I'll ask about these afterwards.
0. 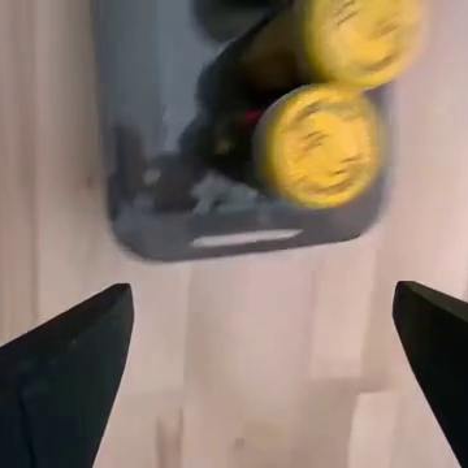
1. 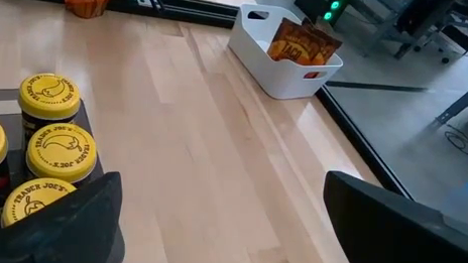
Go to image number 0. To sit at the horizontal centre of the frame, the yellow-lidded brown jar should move left.
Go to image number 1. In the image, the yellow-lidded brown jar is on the left.
